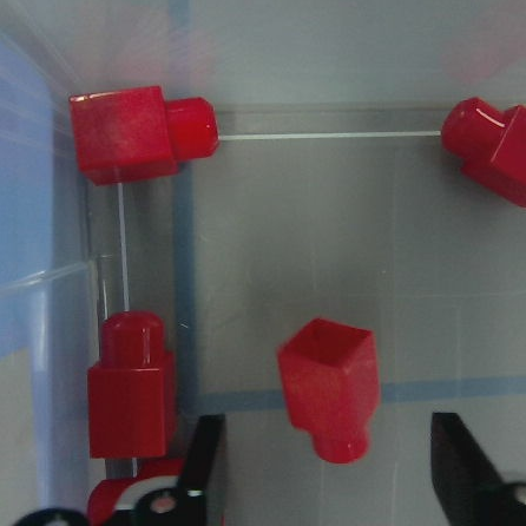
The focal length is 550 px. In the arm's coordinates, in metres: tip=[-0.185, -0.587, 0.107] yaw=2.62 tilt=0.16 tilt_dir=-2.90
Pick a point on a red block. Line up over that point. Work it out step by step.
Red block: pixel (328, 390)
Going straight down, the gripper lands at: (298, 385)
Offset right in the image ≈ 0.011 m
Offset up in the image ≈ -0.001 m
Image right, in the arm's axes = (cos(yaw), sin(yaw)) = (cos(2.62), sin(2.62)) = (-0.867, 0.498)
Image up, in the arm's axes = (-sin(yaw), cos(yaw)) = (-0.498, -0.867)
Move = offset right × image right + offset up × image up = 0.011 × (-0.867, 0.498) + (-0.001) × (-0.498, -0.867) = (-0.009, 0.006) m
New position = tip + move = (-0.185, -0.587) + (-0.009, 0.006) = (-0.194, -0.581) m
Length of the move = √((-0.009)² + 0.006²) = 0.011 m
Lined up before moving (within 0.02 m)? 0.011 < 0.02, so yes
